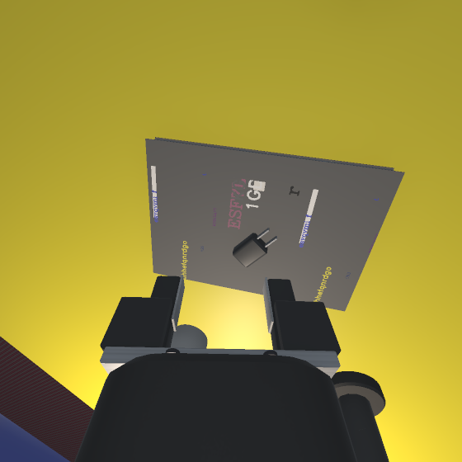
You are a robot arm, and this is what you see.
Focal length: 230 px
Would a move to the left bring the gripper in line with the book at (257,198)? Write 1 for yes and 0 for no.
0

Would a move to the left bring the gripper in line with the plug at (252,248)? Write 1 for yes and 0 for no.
0

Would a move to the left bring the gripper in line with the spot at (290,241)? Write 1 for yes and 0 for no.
0

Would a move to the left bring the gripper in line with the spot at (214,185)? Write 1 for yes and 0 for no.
1

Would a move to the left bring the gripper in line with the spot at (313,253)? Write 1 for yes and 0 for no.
0

